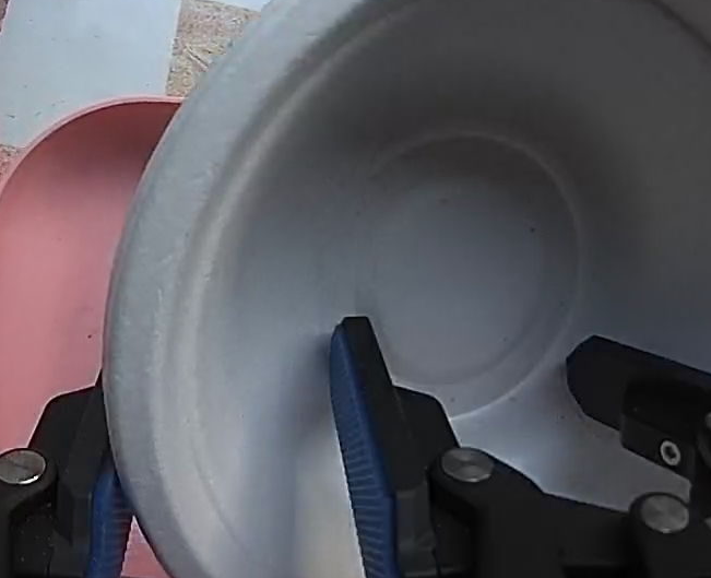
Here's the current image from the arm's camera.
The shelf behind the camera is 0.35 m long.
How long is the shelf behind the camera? 0.35 m
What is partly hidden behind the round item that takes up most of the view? A pink dish or tray with a raised edge is partly hidden behind it.
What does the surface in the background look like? It has pale, whitish areas next to a speckled tan pattern.
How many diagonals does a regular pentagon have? A regular pentagon has five diagonals.
How far does the camera sit from the pink plate @ x=44, y=279? Answer in a sentence. The scene depth at the pink plate @ x=44, y=279 is 7.6 inches.
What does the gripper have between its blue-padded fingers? It has the side of a whitish-grey bowl between its fingers.
